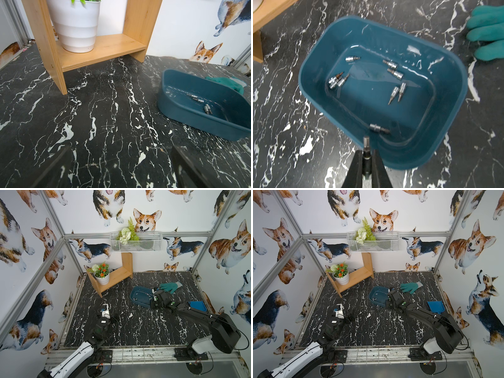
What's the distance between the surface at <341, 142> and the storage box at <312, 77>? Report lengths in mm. Approximately 137 millimeters
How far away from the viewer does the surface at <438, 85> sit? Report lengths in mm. Approximately 193 millimeters
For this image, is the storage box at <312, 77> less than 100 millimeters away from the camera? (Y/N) N
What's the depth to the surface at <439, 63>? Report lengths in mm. Approximately 167 millimeters
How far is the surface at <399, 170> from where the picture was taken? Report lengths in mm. Approximately 181 millimeters
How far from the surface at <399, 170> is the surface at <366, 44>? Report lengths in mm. Approximately 240 millimeters
